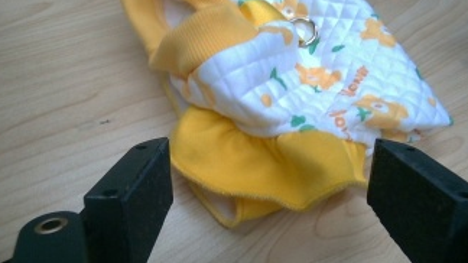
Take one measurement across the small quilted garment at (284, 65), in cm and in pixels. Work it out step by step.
Actual size ≈ 14.0 cm
Edge pixels: (173, 101), (387, 33)
Size in pixels = sqrt((387 - 173)^2 + (101 - 33)^2) = 225 px
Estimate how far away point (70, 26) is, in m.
0.205
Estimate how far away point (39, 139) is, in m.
0.157
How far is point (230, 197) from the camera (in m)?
0.148
